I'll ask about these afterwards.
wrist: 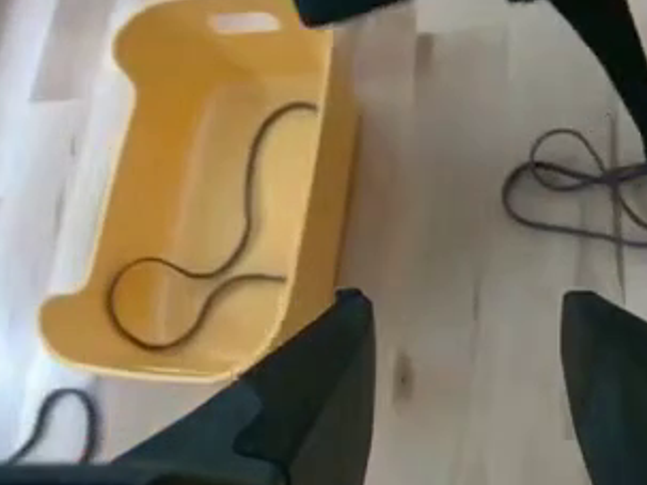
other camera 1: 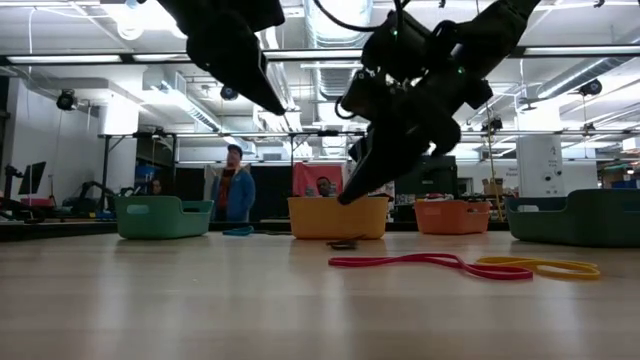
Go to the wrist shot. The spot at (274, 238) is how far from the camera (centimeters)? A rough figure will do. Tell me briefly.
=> 31 cm or so.
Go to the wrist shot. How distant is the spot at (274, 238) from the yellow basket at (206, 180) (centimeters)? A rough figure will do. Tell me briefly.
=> About 5 cm apart.
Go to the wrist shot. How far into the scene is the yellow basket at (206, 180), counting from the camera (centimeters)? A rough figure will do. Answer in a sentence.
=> The depth is 33 cm.
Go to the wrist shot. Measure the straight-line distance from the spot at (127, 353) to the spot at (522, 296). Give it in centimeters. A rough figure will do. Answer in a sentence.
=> It comes to 16 cm.
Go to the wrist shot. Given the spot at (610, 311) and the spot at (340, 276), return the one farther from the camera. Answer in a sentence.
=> The spot at (340, 276) is the farther one.
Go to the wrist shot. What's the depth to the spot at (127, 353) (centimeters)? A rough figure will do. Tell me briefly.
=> Somewhere near 29 cm.
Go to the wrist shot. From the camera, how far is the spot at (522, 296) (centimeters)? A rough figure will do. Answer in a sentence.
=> The depth is 26 cm.
